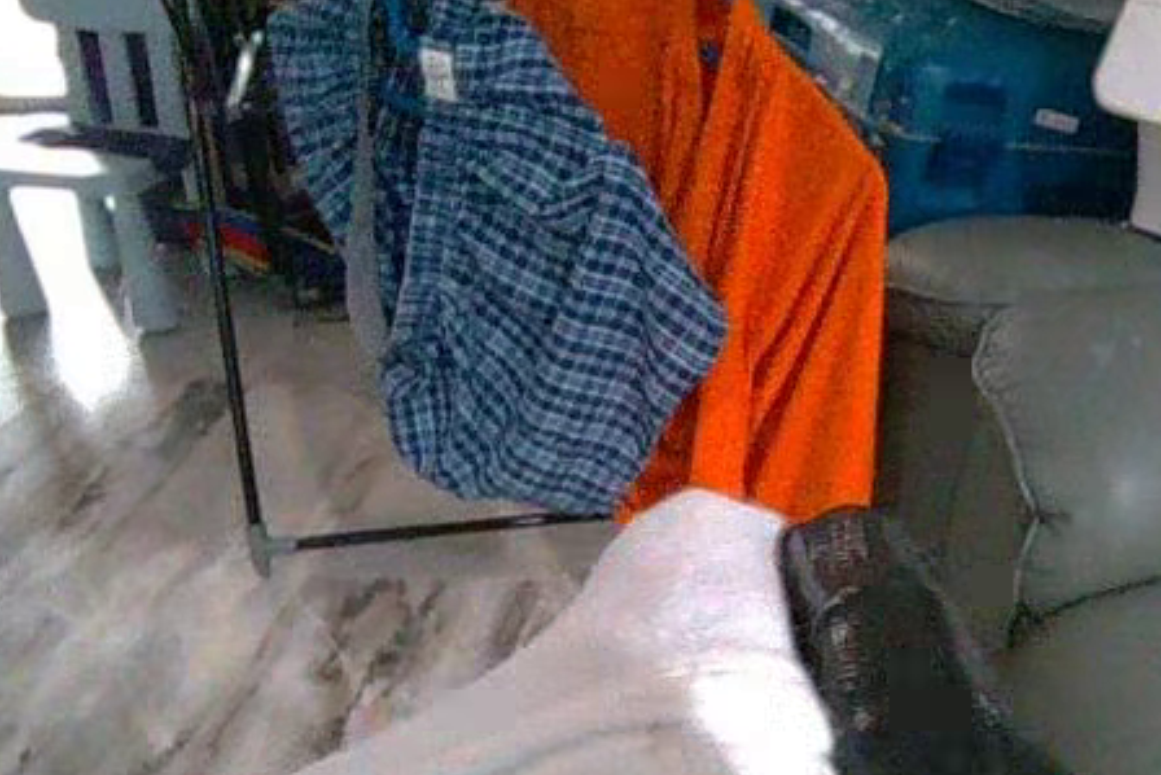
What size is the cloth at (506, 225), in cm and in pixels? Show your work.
Real span ≈ 39.8 cm
Endpoints: (429, 1), (604, 511)
Apparent span = √((604 − 429)² + (511 − 1)²) = 539 px
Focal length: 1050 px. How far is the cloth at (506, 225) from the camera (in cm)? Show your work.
Distance from the camera = focal length × real span / apparent span = 1050 × 39.8 / 539 = 77.5 cm
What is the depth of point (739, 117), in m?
0.791
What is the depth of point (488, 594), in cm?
127.4
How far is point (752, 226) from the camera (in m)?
0.790
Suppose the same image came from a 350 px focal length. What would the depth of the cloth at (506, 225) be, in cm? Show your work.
Distance from the camera = focal length × real span / apparent span = 350 × 39.8 / 539 = 25.8 cm
